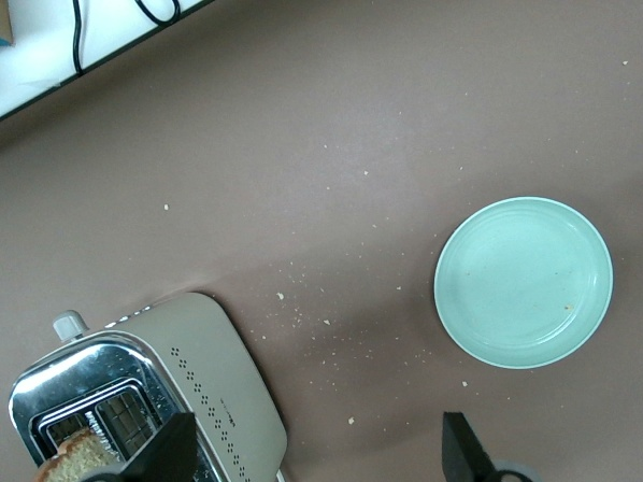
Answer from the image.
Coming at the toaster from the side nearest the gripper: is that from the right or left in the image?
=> right
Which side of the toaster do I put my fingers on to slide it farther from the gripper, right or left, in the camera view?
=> right
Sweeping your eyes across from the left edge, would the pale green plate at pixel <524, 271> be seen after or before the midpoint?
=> after
